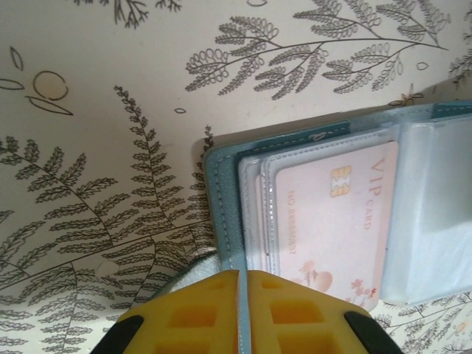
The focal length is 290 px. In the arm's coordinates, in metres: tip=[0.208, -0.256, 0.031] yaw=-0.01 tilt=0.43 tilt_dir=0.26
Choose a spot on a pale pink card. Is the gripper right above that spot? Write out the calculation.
Pale pink card: pixel (332, 214)
Where the gripper would land: (226, 256)
Gap right in the image ≈ 0.042 m
Gap up in the image ≈ 0.012 m
Image right, in the arm's axes = (cos(yaw), sin(yaw)) = (cos(-0.01), sin(-0.01)) = (1.000, -0.010)
Image up, in the arm's axes = (-sin(yaw), cos(yaw)) = (0.010, 1.000)
Move = gap right × image right + gap up × image up = 0.042 × (1.000, -0.010) + 0.012 × (0.010, 1.000) = (0.042, 0.012) m
Goal = tip + move = (0.208, -0.256) + (0.042, 0.012) = (0.250, -0.244) m
Length of the move = √(0.042² + 0.012²) = 0.044 m
Lined up (within 0.02 m)? 0.044 ≥ 0.02, so no
